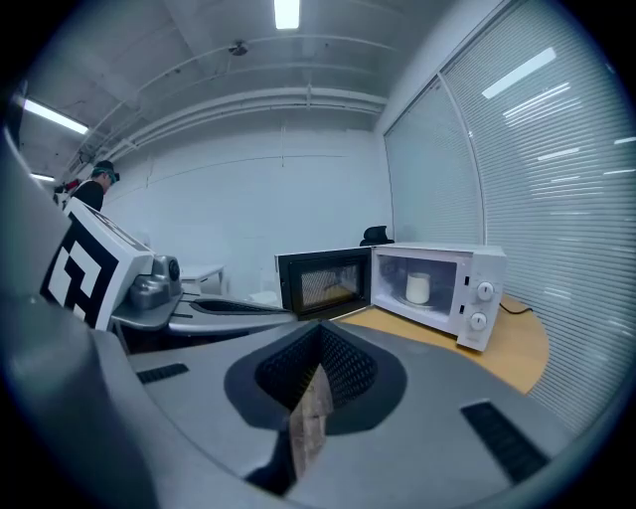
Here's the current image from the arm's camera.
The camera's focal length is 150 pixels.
The cup at pixel (x=419, y=287) is at a depth of 0.46 metres.
The spot at (x=209, y=180) is at a depth of 1.80 metres.
The spot at (x=216, y=238) is at a depth of 1.85 metres.
